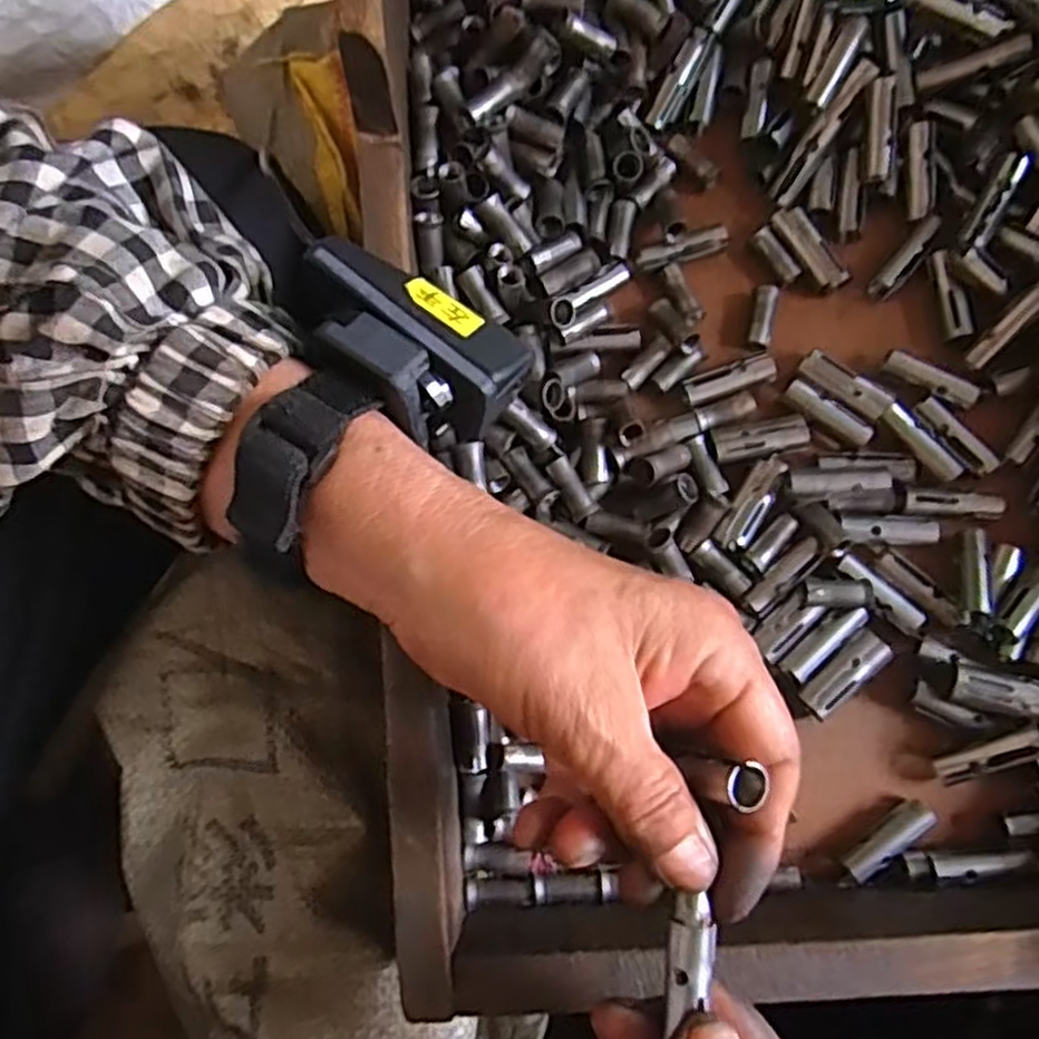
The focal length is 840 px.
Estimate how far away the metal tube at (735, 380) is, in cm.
33.5
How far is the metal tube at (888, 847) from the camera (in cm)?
30.5
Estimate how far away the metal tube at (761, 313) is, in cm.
33.9
